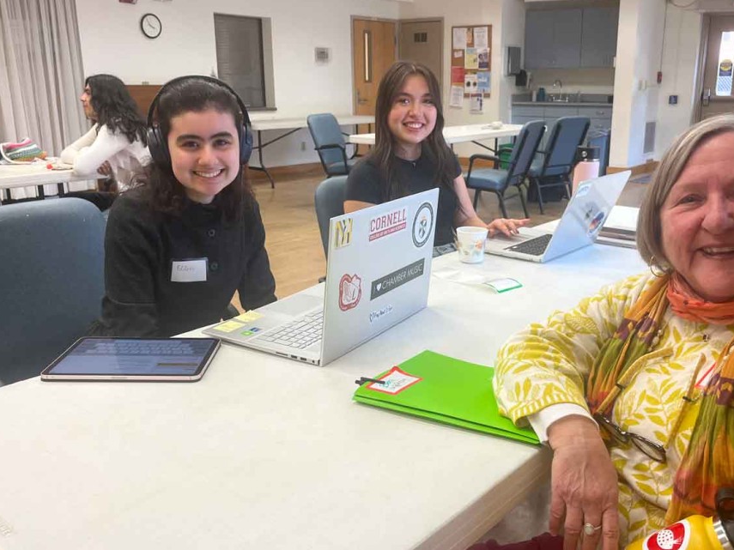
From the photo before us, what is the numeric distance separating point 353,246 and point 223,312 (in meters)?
0.78

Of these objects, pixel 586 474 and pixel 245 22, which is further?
pixel 245 22

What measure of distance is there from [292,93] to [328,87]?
2.10 ft

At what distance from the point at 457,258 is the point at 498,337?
0.63 metres

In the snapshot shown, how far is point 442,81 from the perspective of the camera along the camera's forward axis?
9724 mm

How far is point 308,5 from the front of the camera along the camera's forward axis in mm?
8650

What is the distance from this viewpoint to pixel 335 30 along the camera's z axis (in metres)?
9.04

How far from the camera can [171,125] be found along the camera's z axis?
165cm

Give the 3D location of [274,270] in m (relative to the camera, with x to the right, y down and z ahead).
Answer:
(-0.58, -0.03, 4.37)

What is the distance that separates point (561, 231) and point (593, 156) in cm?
99

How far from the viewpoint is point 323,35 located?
29.2 feet

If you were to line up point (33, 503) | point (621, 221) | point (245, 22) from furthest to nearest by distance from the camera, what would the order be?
point (245, 22)
point (621, 221)
point (33, 503)

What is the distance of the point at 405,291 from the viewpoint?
142cm

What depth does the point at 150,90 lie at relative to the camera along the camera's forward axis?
710 centimetres

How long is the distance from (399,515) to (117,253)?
3.48ft

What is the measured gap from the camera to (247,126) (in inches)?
71.7

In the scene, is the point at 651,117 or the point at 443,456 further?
the point at 651,117

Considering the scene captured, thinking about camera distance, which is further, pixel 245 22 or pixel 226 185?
pixel 245 22

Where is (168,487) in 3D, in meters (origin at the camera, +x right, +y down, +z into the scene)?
(-0.25, 0.26, 0.87)

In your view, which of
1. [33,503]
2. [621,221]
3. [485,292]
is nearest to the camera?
[33,503]

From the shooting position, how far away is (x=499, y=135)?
666 cm

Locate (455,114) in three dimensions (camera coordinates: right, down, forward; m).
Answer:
(1.27, -2.30, 9.74)

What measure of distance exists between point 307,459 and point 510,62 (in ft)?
29.7
